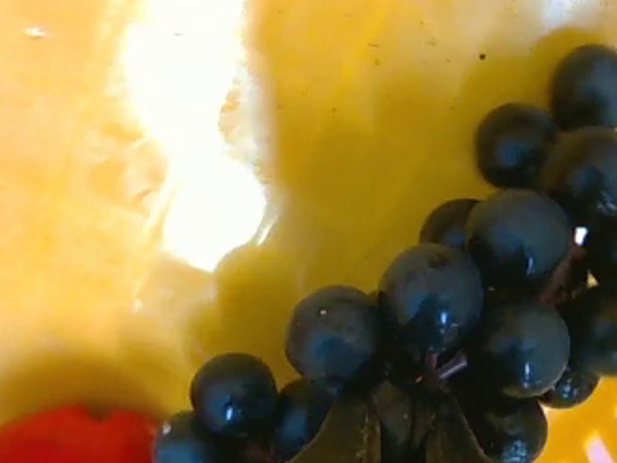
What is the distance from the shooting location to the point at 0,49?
0.503 ft

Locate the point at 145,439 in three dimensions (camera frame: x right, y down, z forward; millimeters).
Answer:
(-40, 51, 182)

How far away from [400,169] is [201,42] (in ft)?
0.159

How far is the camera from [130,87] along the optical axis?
0.513 feet

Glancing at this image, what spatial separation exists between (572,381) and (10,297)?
129 millimetres

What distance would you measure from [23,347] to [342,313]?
0.094 metres

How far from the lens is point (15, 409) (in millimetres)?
195

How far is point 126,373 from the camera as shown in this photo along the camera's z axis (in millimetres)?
190

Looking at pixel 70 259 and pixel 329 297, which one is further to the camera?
pixel 70 259

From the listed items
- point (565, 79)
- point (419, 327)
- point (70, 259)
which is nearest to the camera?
point (419, 327)

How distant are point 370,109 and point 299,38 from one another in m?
0.020

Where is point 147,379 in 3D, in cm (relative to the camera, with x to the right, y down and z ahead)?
(-4.1, 3.8, 19.1)

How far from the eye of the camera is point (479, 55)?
0.151 m

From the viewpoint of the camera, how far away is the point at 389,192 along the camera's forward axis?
166 millimetres

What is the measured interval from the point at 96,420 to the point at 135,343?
2.1 centimetres

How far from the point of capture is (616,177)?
0.433ft

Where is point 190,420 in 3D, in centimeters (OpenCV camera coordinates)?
(-2.3, 3.8, 14.6)

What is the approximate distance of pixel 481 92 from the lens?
0.155 m

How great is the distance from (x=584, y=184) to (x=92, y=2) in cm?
9.8

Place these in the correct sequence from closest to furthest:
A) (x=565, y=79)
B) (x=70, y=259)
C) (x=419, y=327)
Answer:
1. (x=419, y=327)
2. (x=565, y=79)
3. (x=70, y=259)

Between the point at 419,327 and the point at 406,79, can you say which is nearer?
the point at 419,327

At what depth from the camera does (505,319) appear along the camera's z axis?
0.127 meters

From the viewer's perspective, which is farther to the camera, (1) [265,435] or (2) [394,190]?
(2) [394,190]
